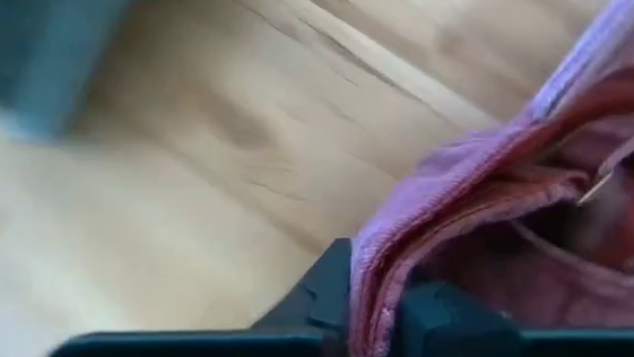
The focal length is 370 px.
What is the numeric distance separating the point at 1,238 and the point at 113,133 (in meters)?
0.10

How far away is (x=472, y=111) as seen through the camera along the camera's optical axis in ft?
0.52

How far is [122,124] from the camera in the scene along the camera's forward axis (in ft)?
0.64

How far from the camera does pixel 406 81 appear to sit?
0.536ft

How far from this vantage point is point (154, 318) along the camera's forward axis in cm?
19.7

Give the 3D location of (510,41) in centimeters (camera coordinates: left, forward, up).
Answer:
(-8.2, 15.4, 5.8)

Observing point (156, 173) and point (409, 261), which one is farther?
point (156, 173)

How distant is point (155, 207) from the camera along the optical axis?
7.62 inches

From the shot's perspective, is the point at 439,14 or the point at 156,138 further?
the point at 156,138

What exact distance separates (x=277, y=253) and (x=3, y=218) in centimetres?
16.5

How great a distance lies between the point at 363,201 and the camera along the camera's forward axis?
17.0cm

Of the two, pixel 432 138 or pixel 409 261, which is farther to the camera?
pixel 432 138

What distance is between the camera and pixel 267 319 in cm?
6.1

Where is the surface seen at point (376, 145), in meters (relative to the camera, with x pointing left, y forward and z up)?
(-0.028, 0.168, 0.015)

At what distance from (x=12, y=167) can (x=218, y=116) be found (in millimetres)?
129

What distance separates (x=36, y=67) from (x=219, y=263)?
5.08 inches

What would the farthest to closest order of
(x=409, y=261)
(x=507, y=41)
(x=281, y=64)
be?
(x=281, y=64)
(x=507, y=41)
(x=409, y=261)

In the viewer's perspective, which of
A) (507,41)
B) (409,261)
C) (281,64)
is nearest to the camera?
(409,261)

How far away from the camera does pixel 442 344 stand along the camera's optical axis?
53 mm

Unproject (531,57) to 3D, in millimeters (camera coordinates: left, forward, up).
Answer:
(-91, 152, 51)

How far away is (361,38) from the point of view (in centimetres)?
16.7

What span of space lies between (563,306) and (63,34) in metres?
0.26

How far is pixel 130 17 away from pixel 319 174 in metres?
0.13
